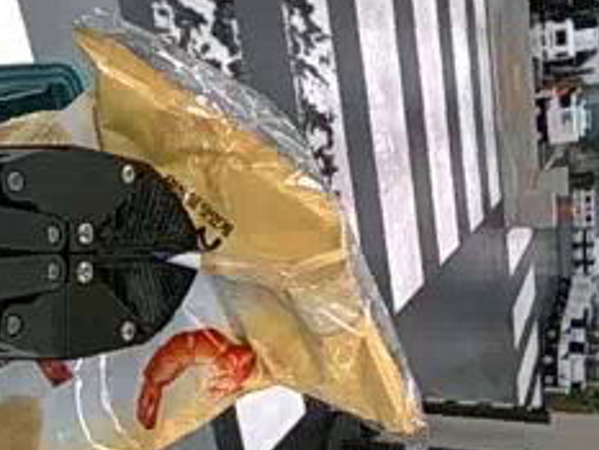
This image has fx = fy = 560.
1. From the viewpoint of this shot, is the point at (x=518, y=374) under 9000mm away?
Yes
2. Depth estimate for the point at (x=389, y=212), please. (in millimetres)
3138mm
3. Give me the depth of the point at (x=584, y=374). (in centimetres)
844.2cm
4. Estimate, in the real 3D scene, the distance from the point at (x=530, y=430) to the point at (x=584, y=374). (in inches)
269.4in
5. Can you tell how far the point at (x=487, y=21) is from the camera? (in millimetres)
5582mm
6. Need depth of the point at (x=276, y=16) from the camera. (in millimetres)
2214mm
